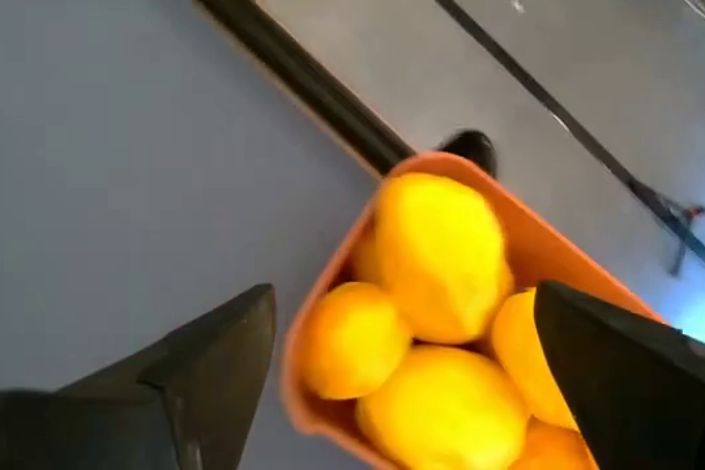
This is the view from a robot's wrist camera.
**If the screen darkens row by row starting at the bottom, which of the yellow lemon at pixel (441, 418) or the orange fruit at pixel (513, 337) goes dark first?**
The yellow lemon.

**With image rows numbered from the top starting at zero, is the row number of the yellow lemon smaller than that of the orange fruit at pixel (513, 337)?**
No.

